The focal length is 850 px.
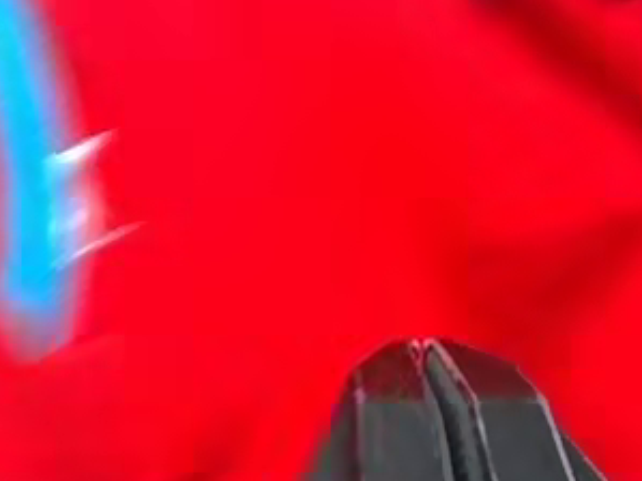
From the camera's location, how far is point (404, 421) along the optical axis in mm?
70

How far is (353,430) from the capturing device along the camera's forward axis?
71 mm

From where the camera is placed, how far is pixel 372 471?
6.5cm

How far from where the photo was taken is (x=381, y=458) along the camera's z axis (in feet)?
0.218
